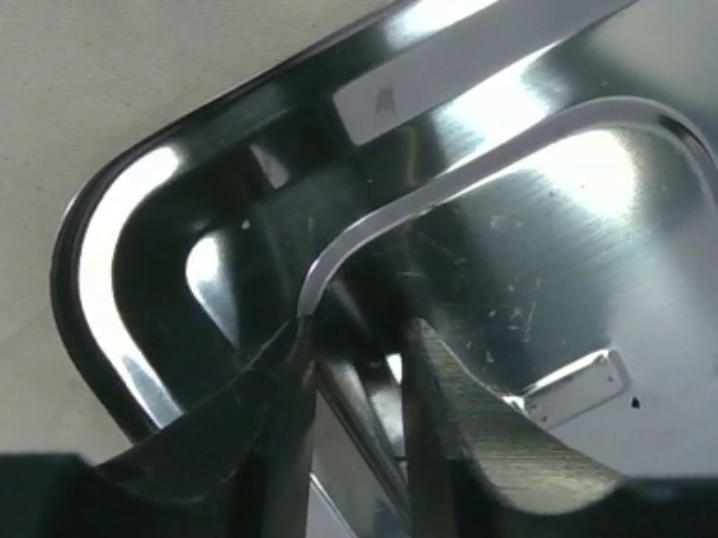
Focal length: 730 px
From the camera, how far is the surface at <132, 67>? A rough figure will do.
13 centimetres

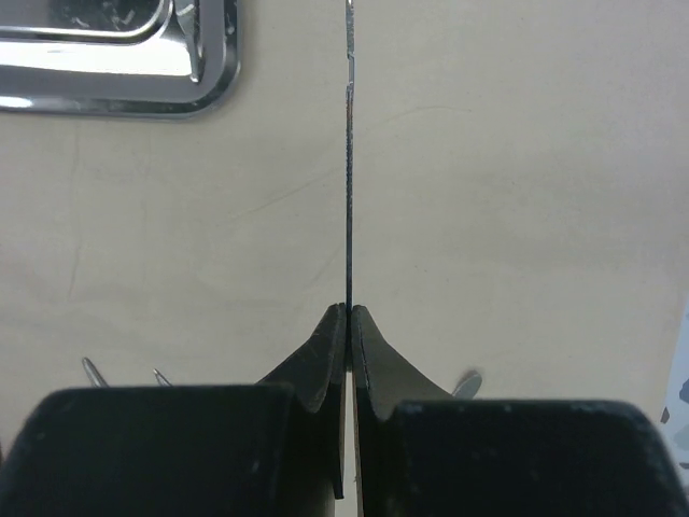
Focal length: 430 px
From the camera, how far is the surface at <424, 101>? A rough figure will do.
22 centimetres

